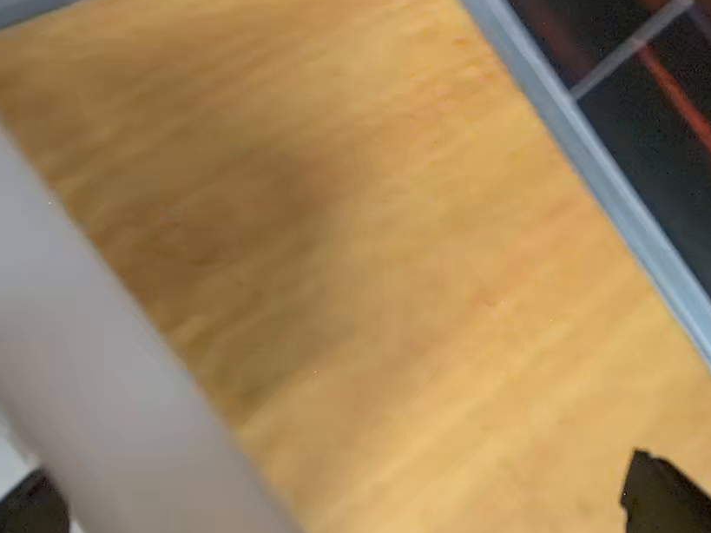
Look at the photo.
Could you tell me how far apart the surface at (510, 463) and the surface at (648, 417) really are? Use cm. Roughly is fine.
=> Around 5 cm
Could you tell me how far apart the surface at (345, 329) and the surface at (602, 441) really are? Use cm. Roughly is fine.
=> Around 9 cm
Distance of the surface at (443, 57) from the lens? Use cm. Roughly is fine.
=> Around 22 cm
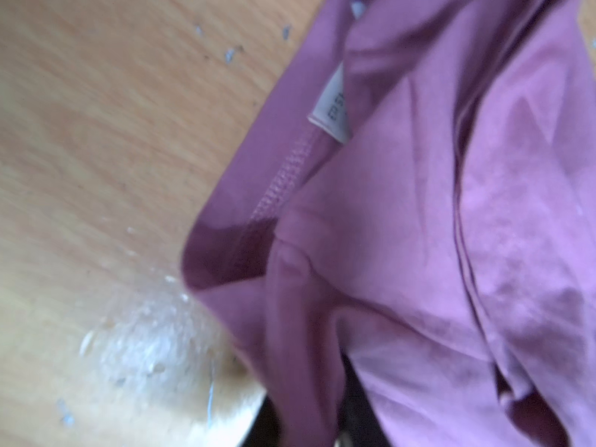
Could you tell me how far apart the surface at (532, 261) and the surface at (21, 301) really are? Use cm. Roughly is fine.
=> Around 18 cm
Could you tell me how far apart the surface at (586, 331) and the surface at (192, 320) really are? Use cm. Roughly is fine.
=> Around 15 cm
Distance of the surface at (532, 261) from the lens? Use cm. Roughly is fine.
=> Around 9 cm
